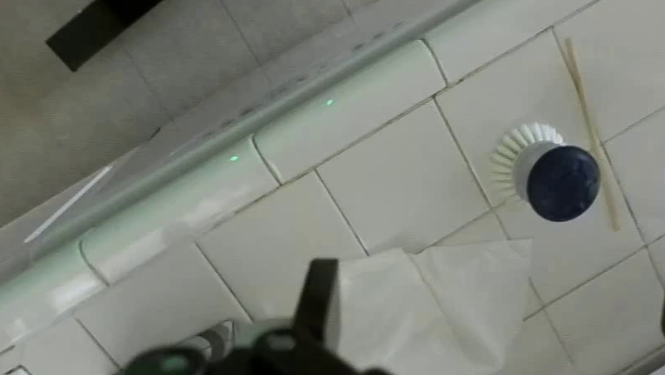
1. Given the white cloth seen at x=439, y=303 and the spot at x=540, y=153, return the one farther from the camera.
It's the white cloth seen at x=439, y=303.
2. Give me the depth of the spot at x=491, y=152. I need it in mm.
498 millimetres from the camera.
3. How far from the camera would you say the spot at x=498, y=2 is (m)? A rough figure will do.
Looks like 0.47 metres.
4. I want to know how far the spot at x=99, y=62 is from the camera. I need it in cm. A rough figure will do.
Depth: 138 centimetres.
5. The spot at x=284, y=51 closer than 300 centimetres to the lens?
yes
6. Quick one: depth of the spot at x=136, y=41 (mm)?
Somewhere near 1375 millimetres.
